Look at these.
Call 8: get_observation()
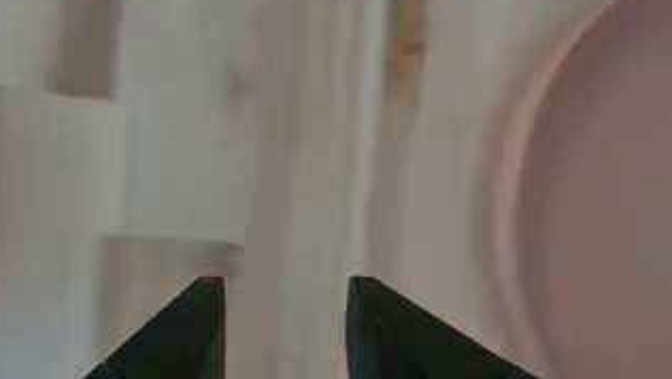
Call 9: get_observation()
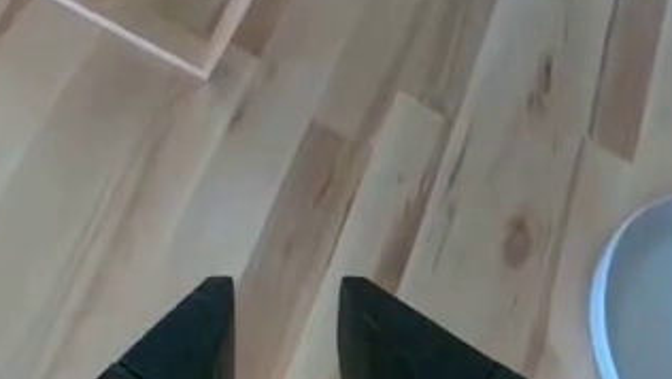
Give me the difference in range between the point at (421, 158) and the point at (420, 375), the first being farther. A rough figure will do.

37 cm

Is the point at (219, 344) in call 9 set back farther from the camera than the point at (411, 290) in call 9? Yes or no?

no

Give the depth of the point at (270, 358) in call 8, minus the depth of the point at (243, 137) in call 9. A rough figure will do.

-18 cm

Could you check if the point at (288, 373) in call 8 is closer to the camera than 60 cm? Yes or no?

yes

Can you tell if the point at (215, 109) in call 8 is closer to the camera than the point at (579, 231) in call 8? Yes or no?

yes

